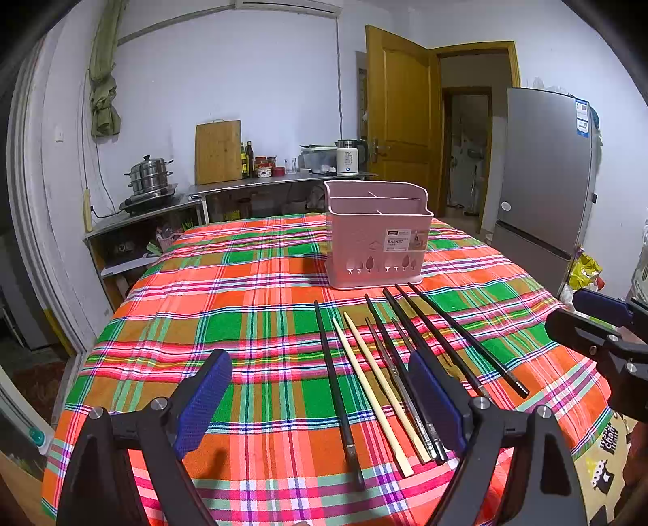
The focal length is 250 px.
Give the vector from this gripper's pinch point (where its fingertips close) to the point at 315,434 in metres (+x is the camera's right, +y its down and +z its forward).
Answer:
(-0.004, 0.086, 0.042)

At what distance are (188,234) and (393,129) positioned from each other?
1.663m

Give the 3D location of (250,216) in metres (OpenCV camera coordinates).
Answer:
(-0.500, -0.470, 1.657)

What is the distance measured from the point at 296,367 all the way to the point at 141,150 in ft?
5.961

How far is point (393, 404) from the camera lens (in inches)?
7.68

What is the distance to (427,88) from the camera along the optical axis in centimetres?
148.0

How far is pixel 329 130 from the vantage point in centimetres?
171.7

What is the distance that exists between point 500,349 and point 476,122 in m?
3.812

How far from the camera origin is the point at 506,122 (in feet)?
5.990

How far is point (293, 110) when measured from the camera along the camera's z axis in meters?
1.526

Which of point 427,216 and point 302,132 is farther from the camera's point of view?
point 302,132

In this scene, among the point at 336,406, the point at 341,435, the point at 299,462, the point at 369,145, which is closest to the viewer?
the point at 299,462

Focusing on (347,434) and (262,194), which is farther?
(262,194)

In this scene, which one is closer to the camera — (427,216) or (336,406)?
(336,406)

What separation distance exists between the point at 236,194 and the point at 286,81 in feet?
3.168

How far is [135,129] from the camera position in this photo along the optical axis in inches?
42.50

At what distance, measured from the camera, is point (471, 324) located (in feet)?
0.918

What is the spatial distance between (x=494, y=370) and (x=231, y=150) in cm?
177.4

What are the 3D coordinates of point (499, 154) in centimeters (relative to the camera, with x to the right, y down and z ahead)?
(214.4, -155.6, 212.8)

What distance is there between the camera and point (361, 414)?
18.9cm

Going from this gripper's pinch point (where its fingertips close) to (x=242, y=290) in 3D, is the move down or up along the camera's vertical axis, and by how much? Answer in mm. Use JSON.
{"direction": "up", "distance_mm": 24}

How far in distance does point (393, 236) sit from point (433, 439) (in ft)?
0.838

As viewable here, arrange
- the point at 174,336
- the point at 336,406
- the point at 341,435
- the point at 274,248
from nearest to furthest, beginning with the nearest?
the point at 341,435
the point at 336,406
the point at 174,336
the point at 274,248

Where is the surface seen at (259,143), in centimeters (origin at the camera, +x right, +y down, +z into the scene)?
(-44.3, -100.5, 155.5)

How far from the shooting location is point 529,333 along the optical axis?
9.76 inches

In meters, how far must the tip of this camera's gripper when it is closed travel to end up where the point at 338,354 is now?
0.130

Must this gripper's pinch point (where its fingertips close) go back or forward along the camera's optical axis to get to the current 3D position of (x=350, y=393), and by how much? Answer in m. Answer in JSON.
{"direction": "forward", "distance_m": 0.079}
